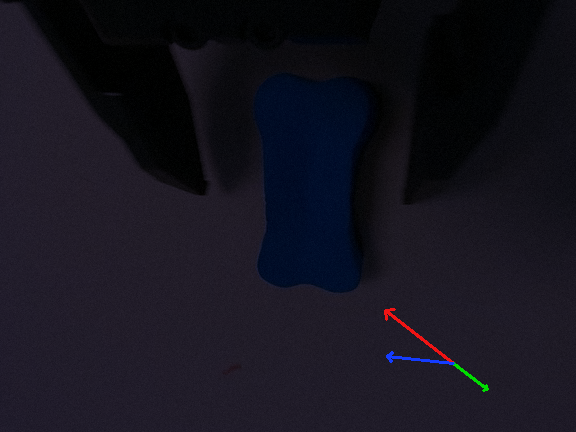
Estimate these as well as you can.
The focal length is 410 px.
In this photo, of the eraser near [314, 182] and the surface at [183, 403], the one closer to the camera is the eraser near [314, 182].
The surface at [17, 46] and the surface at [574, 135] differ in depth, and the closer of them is the surface at [574, 135].
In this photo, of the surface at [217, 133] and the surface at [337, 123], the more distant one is the surface at [217, 133].
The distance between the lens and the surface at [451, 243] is 5.4in.
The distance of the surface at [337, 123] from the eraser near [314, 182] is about 0.8in.
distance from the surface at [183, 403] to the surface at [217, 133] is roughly 4.6in
